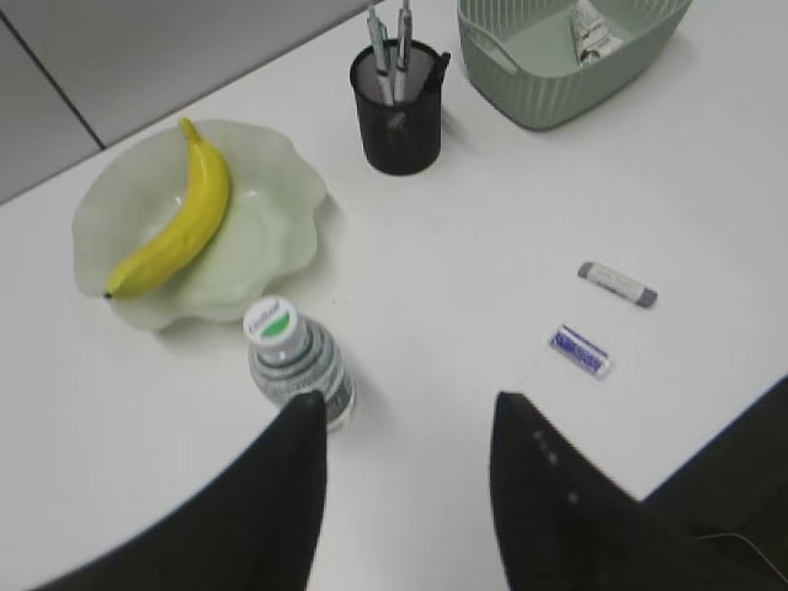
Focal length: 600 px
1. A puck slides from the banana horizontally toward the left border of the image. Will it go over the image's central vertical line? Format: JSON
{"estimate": "no"}
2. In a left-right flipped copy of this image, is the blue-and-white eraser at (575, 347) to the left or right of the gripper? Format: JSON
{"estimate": "left"}
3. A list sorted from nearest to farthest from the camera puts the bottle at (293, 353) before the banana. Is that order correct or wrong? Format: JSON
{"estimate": "correct"}
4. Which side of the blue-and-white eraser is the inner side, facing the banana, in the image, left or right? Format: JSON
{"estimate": "left"}
